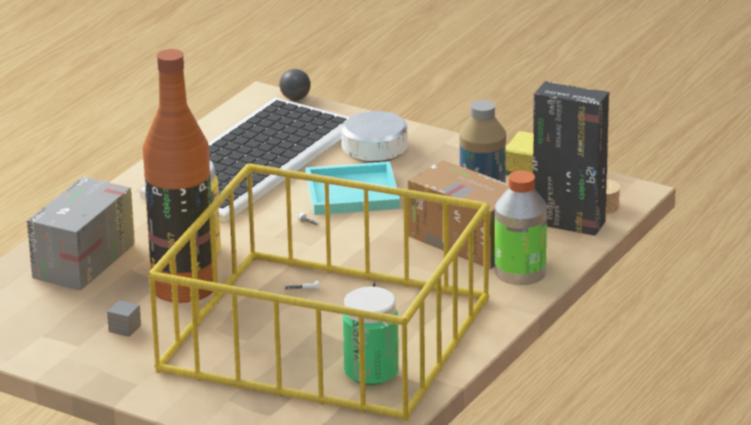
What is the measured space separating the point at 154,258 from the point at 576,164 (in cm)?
51.8

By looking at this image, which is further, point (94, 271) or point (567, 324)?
point (567, 324)

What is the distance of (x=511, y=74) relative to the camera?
5.413 metres

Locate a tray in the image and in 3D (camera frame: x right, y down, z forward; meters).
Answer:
(352, 197), at (-0.028, -0.019, 3.312)

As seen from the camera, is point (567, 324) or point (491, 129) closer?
point (491, 129)

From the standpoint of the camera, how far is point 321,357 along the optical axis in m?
2.872

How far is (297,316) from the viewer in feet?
10.058

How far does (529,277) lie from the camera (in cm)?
311.6

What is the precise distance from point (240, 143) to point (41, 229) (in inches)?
15.33

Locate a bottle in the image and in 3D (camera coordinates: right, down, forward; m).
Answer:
(483,142), at (0.132, -0.086, 3.250)

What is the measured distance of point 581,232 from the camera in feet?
10.581

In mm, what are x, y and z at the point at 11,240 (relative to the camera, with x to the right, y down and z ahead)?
(-660, 51, 4840)

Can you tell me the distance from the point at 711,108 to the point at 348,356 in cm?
246.7

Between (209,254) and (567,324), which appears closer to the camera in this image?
(209,254)

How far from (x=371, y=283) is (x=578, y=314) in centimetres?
149.2

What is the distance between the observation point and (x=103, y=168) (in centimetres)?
508.1

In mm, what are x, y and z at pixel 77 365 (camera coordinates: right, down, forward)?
(-333, 171, 2980)

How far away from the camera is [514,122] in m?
5.223

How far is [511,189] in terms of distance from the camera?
3083 mm
